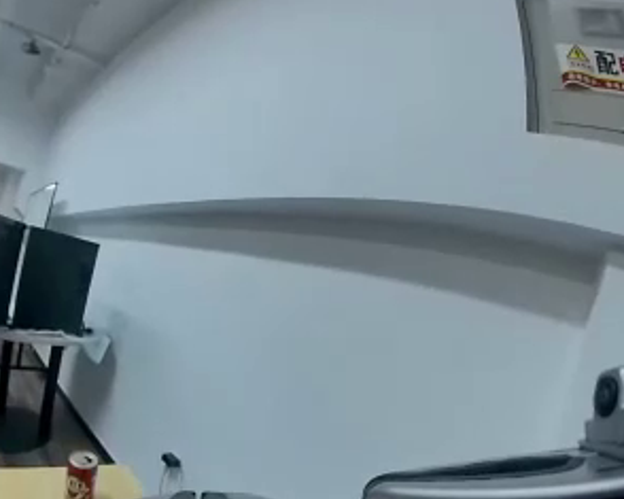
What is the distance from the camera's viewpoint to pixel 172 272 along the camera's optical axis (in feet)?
4.72

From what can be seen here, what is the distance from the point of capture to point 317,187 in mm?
968

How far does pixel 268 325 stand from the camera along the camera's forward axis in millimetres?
1085

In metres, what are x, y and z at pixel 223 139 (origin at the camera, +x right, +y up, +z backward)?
(-0.327, 0.452, -1.275)

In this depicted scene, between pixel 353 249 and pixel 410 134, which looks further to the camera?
pixel 353 249

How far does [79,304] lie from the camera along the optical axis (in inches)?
49.03

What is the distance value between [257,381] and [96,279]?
5.123 feet

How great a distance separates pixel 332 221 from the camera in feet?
3.62

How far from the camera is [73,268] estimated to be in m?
1.23

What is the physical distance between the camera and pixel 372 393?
852 millimetres

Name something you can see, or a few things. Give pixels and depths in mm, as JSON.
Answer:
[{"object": "can", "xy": [81, 480], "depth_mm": 318}]

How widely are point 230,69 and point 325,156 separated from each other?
2.596ft

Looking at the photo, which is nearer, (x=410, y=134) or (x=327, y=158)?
(x=410, y=134)

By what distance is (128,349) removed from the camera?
4.738 ft

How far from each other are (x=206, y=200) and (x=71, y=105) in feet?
11.55

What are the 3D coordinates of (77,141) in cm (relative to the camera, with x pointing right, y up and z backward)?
(-206.8, 116.0, -251.5)

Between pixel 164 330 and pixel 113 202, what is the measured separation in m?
0.89

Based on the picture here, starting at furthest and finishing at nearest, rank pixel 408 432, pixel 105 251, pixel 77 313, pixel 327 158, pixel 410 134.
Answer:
pixel 105 251 → pixel 77 313 → pixel 327 158 → pixel 410 134 → pixel 408 432
